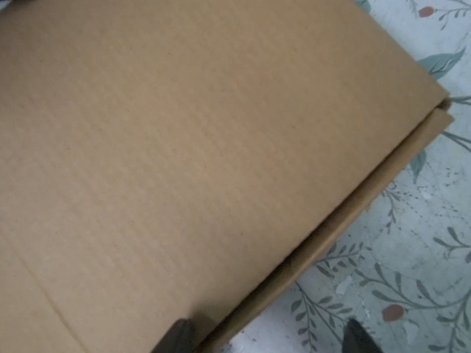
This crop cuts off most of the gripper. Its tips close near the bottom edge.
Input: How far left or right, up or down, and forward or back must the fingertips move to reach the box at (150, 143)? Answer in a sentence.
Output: 42 mm to the left, 50 mm up and 38 mm forward to get there.
